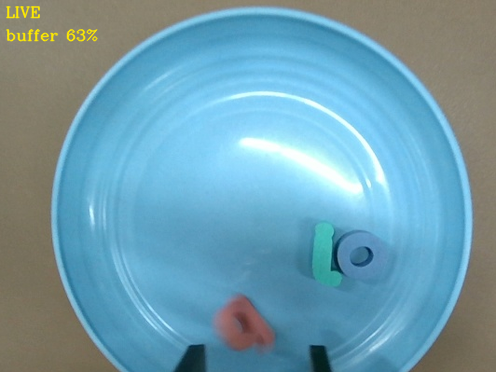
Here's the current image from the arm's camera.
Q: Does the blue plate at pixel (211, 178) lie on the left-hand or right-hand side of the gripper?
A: left
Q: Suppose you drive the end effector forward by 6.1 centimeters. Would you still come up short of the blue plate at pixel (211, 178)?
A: no
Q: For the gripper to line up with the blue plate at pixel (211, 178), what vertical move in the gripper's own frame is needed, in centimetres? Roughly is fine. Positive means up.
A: 9
